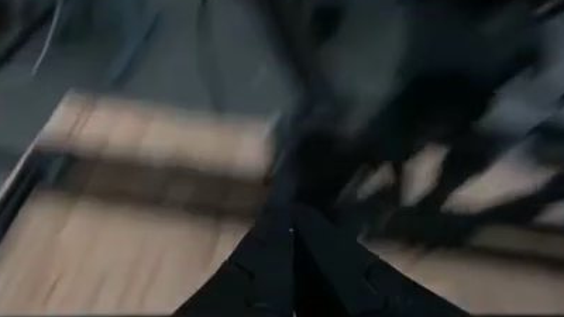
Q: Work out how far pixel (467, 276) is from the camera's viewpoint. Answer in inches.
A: 21.5 inches
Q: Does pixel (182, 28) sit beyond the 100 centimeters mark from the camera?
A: yep
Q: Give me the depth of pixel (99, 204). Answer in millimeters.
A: 548 millimeters
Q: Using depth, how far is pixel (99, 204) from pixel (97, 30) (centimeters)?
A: 204.8 centimeters
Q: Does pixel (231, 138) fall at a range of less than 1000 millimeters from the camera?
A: yep
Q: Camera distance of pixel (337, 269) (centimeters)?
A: 7.2 centimeters
